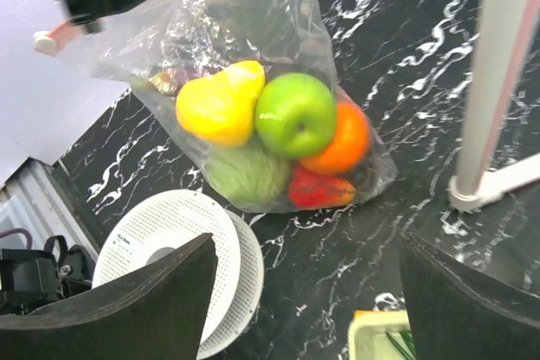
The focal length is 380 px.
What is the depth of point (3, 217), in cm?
64.3
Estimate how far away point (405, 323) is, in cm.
32.5
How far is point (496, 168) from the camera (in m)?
0.430
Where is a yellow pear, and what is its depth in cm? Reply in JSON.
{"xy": [217, 97], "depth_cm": 32.7}
